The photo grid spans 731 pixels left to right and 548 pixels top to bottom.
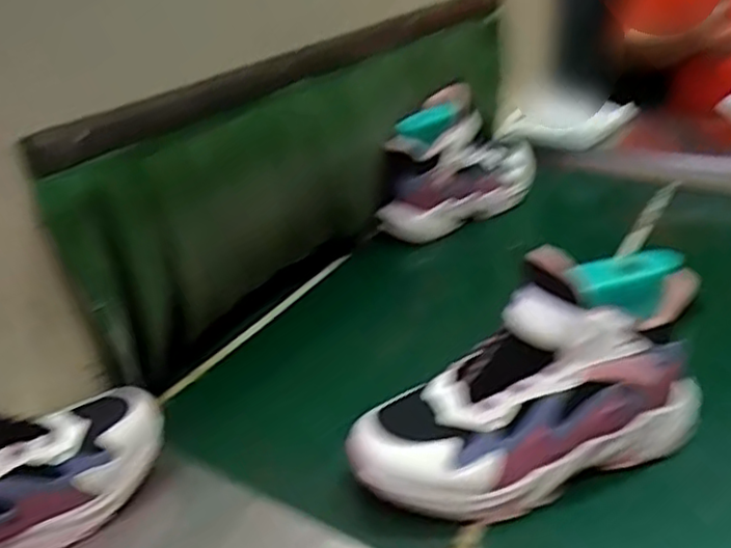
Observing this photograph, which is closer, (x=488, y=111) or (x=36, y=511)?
(x=36, y=511)

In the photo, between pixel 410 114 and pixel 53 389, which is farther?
pixel 410 114

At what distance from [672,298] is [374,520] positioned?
0.27 metres

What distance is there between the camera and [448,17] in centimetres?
87.0

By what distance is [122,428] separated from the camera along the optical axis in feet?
1.57

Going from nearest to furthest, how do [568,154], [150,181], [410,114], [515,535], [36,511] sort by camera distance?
[36,511]
[515,535]
[150,181]
[410,114]
[568,154]

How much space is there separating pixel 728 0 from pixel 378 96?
693 millimetres

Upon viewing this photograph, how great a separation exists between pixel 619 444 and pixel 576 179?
628 millimetres

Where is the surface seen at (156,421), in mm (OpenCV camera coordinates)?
(-152, 108, 499)

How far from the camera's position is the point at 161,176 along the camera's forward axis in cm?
57.7

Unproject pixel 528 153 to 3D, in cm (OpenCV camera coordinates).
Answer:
(23.0, -17.1, 97.8)

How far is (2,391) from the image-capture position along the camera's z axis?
55.5cm

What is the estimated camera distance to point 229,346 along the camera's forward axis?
0.71 m

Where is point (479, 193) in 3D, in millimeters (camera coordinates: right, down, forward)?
(147, -105, 896)

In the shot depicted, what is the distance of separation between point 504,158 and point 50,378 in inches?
25.01

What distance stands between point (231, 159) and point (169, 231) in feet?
0.42

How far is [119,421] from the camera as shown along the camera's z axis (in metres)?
0.48

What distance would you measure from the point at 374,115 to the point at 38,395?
46.0cm

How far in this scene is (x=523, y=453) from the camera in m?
0.48

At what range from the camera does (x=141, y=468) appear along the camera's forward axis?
48.4 cm

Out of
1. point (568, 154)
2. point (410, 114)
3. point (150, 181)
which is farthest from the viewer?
point (568, 154)

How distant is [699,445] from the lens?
1.756 feet

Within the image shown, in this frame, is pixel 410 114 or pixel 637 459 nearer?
pixel 637 459
